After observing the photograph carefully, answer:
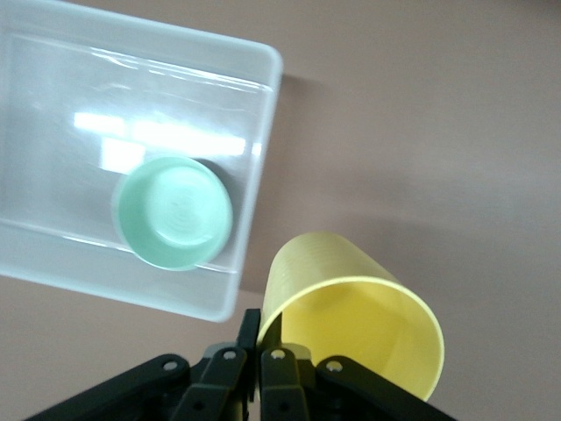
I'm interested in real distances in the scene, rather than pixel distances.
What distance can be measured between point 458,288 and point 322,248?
0.29 m

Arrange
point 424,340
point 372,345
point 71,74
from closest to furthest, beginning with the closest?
point 424,340
point 372,345
point 71,74

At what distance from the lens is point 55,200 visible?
39.3 centimetres

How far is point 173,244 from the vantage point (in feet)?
1.30

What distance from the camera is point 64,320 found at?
1.366ft

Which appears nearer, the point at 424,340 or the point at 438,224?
the point at 424,340

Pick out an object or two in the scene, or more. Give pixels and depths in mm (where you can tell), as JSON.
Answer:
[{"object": "box", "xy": [264, 115]}, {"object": "bowl", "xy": [173, 212], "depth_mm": 393}, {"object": "cup", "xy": [350, 320], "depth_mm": 213}]

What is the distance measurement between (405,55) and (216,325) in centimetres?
37.6

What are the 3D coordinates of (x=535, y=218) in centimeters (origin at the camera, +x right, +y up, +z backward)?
(28.8, -0.5, -38.5)

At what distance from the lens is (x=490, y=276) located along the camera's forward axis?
397mm

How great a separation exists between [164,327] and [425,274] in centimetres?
32.2

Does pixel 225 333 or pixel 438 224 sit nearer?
pixel 438 224

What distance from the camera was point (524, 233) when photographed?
1.272ft

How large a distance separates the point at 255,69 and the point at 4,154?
0.30 m

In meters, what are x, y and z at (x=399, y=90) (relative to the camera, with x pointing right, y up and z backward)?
(0.125, 0.133, -0.365)

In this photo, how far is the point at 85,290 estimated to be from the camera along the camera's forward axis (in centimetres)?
30.5

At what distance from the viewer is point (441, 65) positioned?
360 mm

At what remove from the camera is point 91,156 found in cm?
38.3
